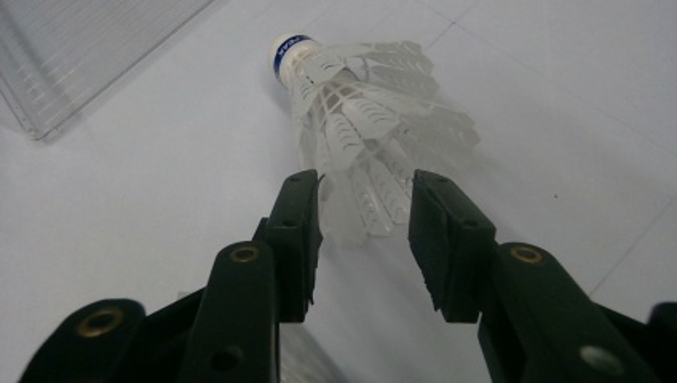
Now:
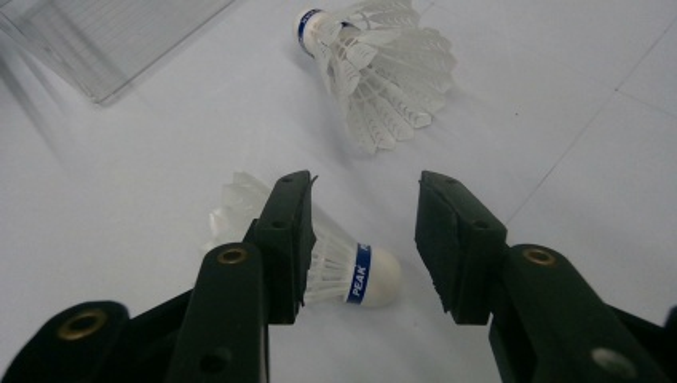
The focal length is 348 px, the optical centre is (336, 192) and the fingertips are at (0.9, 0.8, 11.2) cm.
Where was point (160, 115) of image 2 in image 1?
[109, 160]
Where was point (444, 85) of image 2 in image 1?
[462, 161]
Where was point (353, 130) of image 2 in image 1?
[338, 209]
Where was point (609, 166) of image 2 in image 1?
out of view
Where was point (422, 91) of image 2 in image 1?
[430, 158]
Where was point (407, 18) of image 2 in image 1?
[421, 84]
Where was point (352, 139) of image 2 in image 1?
[337, 223]
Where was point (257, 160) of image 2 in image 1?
[220, 232]
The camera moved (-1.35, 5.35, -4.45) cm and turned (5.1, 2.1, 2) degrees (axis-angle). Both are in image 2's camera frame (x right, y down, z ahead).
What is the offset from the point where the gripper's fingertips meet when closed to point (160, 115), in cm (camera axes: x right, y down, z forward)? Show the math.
In image 1: (109, 160)
Lens distortion: small
Corrected for the turn = (109, 160) rotated by (-5.1, -2.1, -2) degrees = (91, 199)
Disparity in y = 199 - 115 = 84 px
Pixels from centre = 199 - 192 = 7 px
Depth = (focal length × move down - pixels from centre × move ahead) / disparity = (348 × 5.35 - 7 × (-4.45)) / 84 = (1861.8 - (-31.15)) / 84 = 1892.95 / 84 = 22.5 cm
Right of the camera = (x - centre x) × depth / focal length = (160 - 336) × 22.5 / 348 = -11.4 cm
Down from the camera = (y - centre y) × depth / focal length = (115 - 192) × 22.5 / 348 = -5.0 cm
From the fingertips = (right, down, depth) - fingertips = (-11.4, -5.0, 22.5) - (0.9, 0.8, 11.2) = (-12.3, -5.8, 11.3) cm
Between the fingers? no
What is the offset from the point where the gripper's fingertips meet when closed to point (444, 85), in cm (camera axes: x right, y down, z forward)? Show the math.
In image 1: (462, 161)
Lens distortion: small
Corrected for the turn = (462, 161) rotated by (-5.1, -2.1, -2) degrees = (447, 188)
Disparity in y = 188 - 85 = 103 px
Pixels from centre = 188 - 192 = -4 px
Depth = (focal length × move down - pixels from centre × move ahead) / disparity = (348 × 5.35 - (-4) × (-4.45)) / 103 = (1861.8 - 17.8) / 103 = 1844 / 103 = 17.9 cm
Right of the camera = (x - centre x) × depth / focal length = (444 - 336) × 17.9 / 348 = 5.6 cm
Down from the camera = (y - centre y) × depth / focal length = (85 - 192) × 17.9 / 348 = -5.5 cm
From the fingertips = (right, down, depth) - fingertips = (5.6, -5.5, 17.9) - (0.9, 0.8, 11.2) = (4.7, -6.3, 6.7) cm
Between the fingers? no
